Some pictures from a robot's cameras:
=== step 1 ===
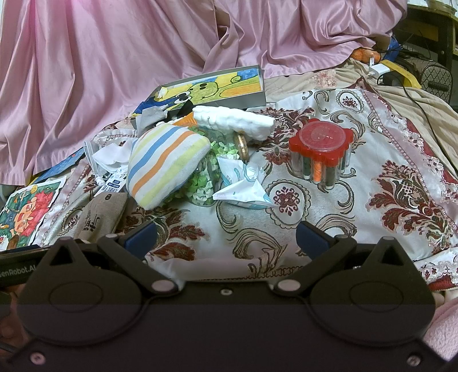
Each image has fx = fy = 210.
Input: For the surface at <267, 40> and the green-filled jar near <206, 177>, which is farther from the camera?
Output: surface at <267, 40>
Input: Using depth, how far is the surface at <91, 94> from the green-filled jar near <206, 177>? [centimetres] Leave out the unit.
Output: 65
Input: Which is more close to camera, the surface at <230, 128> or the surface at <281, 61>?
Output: surface at <230, 128>
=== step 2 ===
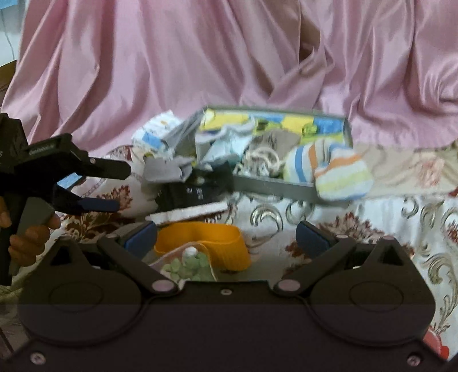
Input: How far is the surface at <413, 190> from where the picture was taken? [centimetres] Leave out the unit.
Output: 27
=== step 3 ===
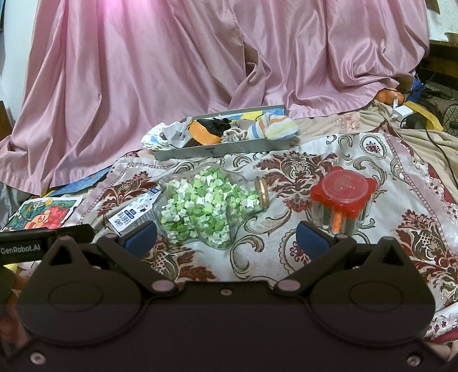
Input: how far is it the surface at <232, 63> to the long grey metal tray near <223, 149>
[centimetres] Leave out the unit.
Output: 35
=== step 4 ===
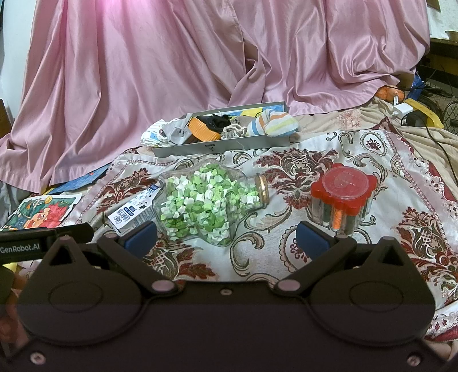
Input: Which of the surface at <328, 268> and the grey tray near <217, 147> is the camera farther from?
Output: grey tray near <217, 147>
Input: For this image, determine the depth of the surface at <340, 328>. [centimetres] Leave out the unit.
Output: 4
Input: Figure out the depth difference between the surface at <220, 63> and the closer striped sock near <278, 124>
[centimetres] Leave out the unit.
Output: 20
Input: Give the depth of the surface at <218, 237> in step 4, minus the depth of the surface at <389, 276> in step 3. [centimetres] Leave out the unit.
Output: 22
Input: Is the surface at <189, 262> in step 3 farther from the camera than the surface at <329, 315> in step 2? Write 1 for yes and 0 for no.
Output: 1
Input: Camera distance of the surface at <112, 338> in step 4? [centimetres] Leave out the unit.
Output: 3
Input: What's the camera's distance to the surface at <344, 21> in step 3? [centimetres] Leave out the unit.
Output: 51
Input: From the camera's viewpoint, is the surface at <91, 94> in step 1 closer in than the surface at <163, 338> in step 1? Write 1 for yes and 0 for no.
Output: 0
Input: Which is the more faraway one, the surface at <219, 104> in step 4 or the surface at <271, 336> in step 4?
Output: surface at <219, 104> in step 4
